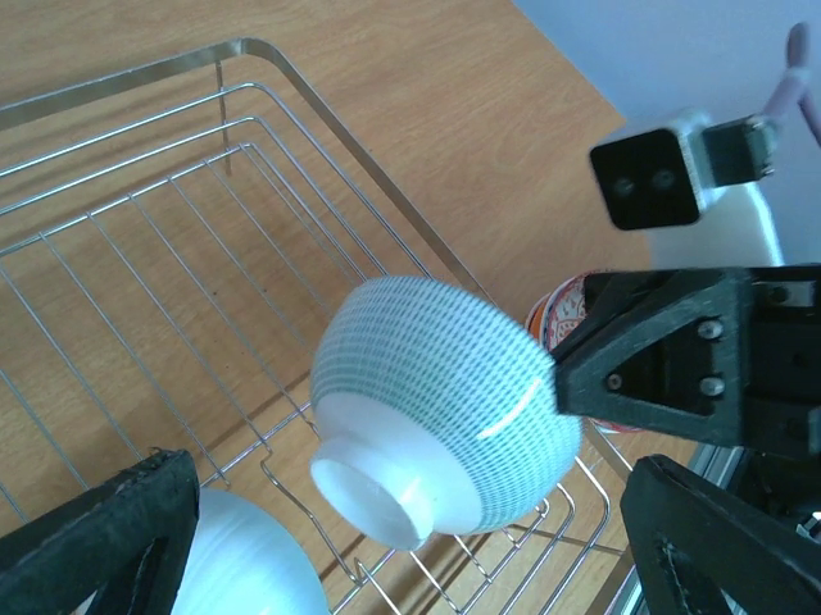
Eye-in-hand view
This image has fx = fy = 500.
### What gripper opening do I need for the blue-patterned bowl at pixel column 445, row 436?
About 9.8 centimeters.

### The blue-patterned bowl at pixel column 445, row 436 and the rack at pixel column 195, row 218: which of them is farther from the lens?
It would be the rack.

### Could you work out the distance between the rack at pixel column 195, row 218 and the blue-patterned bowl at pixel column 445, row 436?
Roughly 30.9 centimeters in a straight line.

